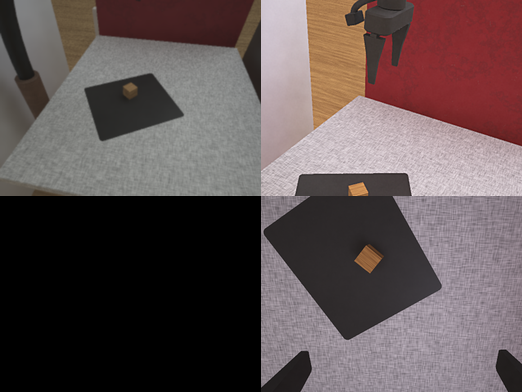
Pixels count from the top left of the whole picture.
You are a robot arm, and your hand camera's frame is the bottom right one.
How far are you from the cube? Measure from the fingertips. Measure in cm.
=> 28.8 cm
